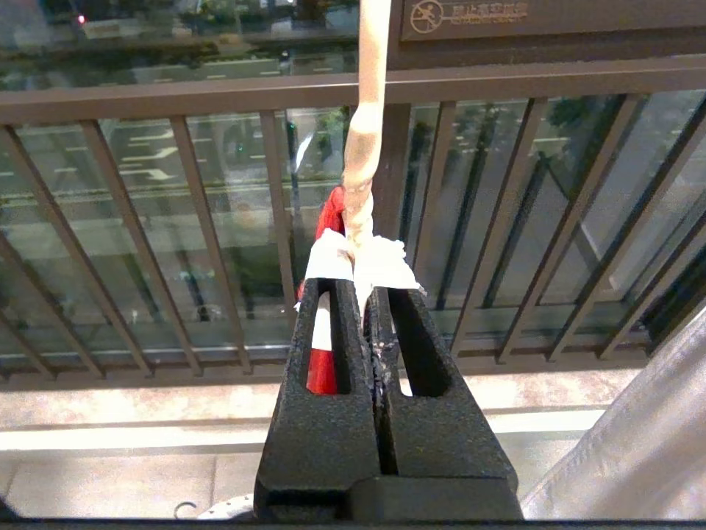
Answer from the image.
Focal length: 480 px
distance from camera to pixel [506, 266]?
roughly 98.9 cm
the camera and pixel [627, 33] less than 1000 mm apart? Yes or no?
yes
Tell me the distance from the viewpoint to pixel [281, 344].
roughly 117.8 cm
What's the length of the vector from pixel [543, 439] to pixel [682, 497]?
roughly 77.5 cm
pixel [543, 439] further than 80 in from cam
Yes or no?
no
